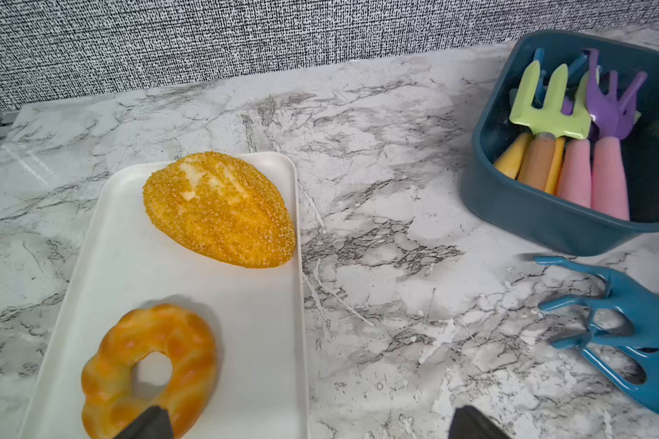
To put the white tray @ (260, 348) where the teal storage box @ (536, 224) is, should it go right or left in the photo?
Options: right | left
right

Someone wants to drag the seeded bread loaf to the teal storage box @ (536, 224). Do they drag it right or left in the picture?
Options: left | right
right

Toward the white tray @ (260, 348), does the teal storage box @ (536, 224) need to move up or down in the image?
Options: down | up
down

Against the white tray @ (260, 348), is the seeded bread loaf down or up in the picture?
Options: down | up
up

